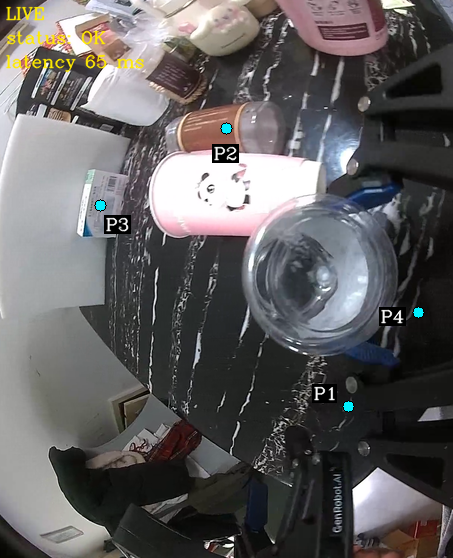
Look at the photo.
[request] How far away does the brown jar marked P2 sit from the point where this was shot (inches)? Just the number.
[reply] 6.6
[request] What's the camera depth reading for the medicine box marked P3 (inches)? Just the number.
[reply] 13.8
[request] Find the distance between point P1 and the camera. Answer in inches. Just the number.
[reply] 7.1
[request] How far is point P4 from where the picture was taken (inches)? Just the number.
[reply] 5.5
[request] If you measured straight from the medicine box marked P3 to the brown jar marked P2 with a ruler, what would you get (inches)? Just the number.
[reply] 11.4
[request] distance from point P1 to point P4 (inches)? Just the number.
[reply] 4.6
